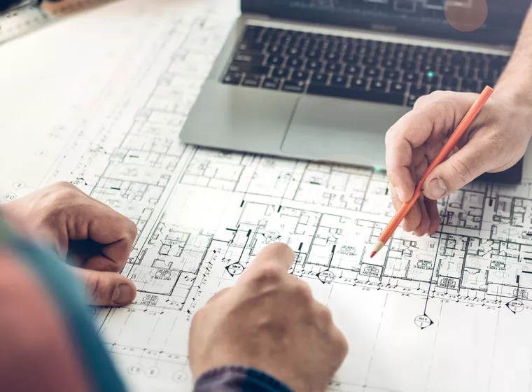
the keyboard key near <355, 94> camera depth (inches) = 35
estimated depth of the laptop keyboard near <354, 66> (inches) = 36
greater camera distance (the orange pencil near <431, 167>, the point at <222, 328>) = orange pencil near <431, 167>
distance from camera to the point at <346, 156> (inches) = 33
the point at <15, 98> distance from viewpoint (inches) = 36
